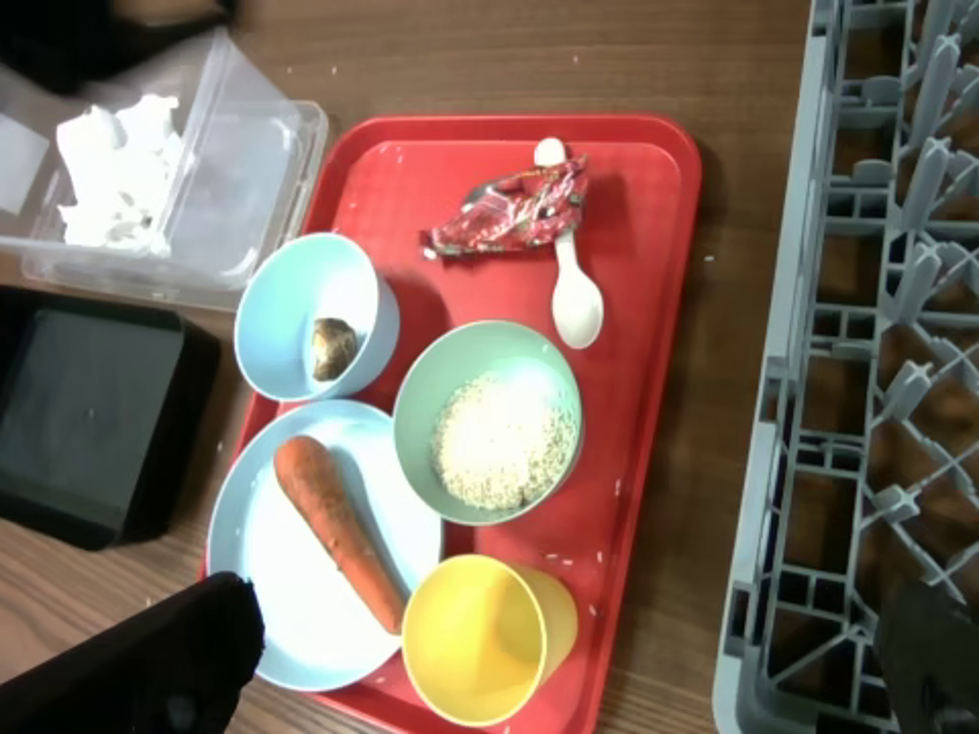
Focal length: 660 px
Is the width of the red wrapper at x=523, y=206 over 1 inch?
Yes

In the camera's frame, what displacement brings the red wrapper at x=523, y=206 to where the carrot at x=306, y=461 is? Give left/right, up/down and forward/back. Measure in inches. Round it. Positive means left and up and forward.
(+5, -7, +0)

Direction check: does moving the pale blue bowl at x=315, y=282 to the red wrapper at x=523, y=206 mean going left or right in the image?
right

